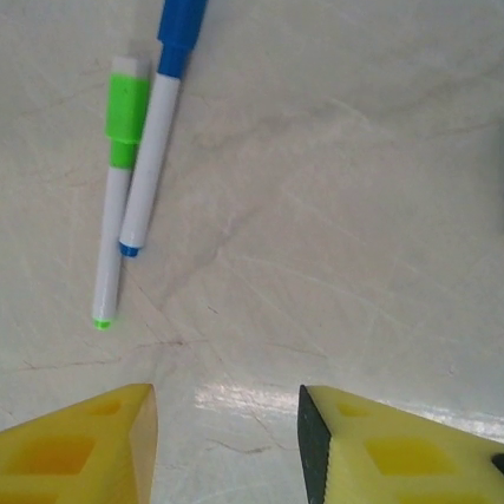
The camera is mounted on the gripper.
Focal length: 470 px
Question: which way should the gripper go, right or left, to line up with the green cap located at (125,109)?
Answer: Left

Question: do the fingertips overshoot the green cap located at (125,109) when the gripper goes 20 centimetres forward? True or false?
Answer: True

